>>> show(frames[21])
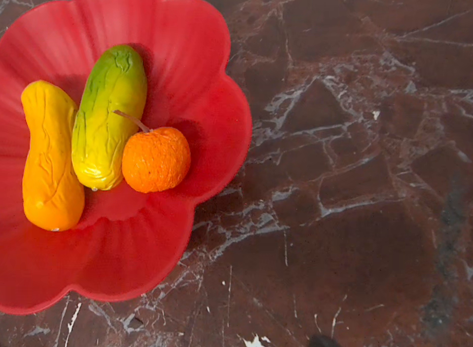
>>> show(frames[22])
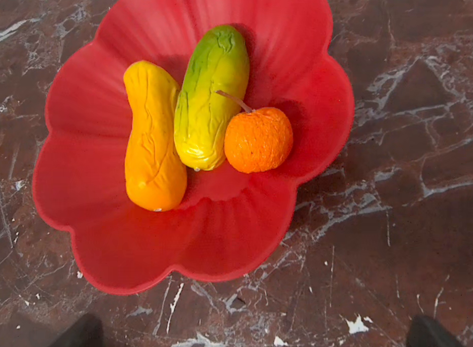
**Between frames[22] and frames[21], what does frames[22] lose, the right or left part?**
right

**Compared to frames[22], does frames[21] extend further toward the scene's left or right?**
right

